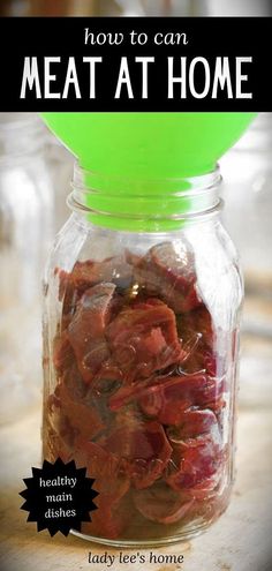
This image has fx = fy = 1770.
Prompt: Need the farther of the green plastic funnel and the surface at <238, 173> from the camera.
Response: The surface at <238, 173>

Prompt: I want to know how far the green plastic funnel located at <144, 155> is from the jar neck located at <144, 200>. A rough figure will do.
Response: About 3cm

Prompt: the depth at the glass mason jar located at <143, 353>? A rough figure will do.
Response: About 83cm

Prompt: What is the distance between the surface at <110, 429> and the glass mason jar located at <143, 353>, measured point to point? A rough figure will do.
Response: About 4cm

